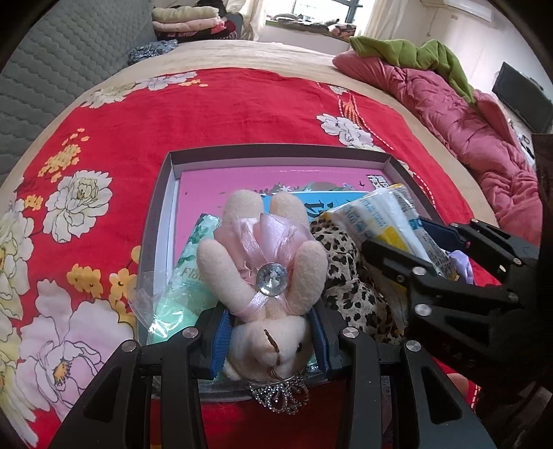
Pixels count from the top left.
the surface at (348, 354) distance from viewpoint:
6.9 cm.
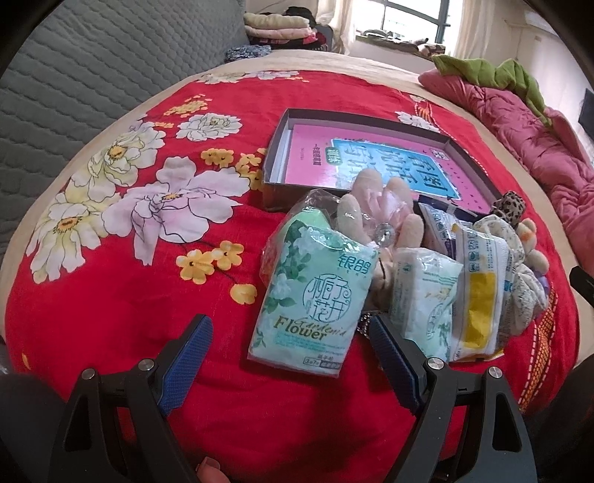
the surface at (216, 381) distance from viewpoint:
12.0 cm.
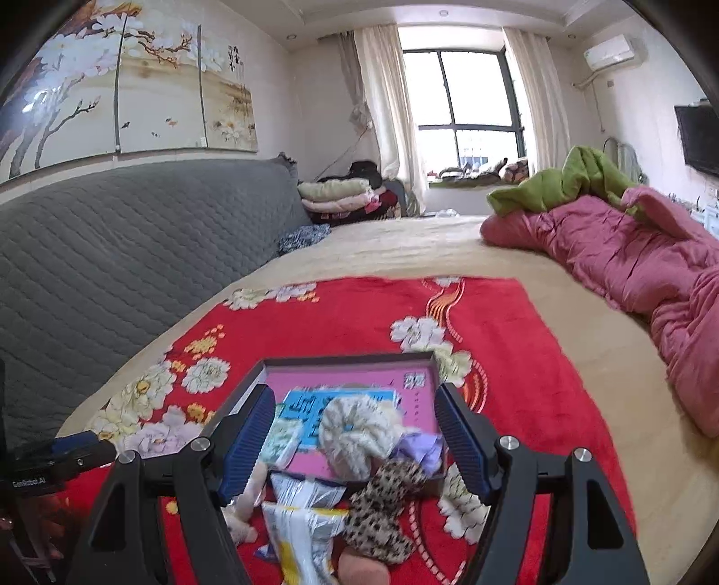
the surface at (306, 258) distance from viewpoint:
116.9 cm.
